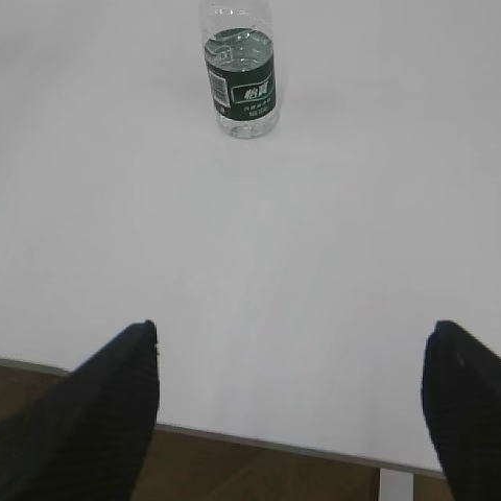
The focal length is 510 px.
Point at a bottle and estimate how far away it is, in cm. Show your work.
Pixel: (238, 36)
Endpoints: (208, 70), (273, 65)
Span in pixels = sqrt((273 - 208)**2 + (70 - 65)**2) = 65 px
Actual span ~ 5.5 cm
Depth = focal length * actual span / span in pixels = 510 * 5.5 / 65 = 43.2 cm
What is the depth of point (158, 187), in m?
0.449
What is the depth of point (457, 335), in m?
0.107
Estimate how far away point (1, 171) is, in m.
0.459
